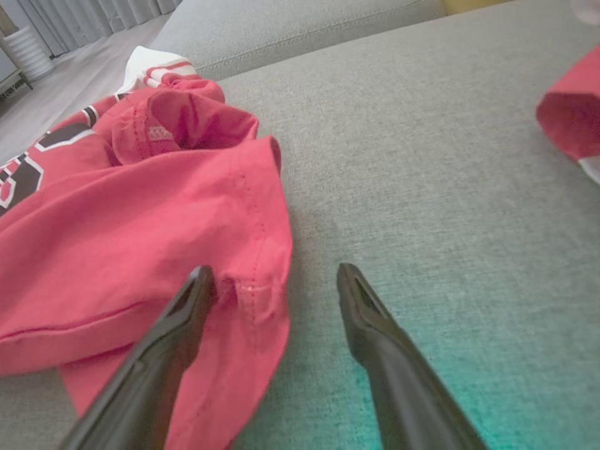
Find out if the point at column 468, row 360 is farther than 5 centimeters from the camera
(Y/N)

Y

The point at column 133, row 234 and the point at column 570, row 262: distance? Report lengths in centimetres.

15.1

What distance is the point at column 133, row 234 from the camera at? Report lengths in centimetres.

10.8

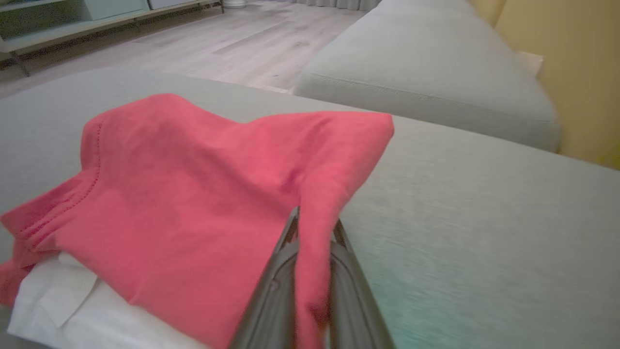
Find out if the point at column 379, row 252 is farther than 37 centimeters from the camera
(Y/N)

N

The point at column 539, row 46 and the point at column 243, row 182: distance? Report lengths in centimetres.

95.5

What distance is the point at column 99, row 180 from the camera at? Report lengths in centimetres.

14.9

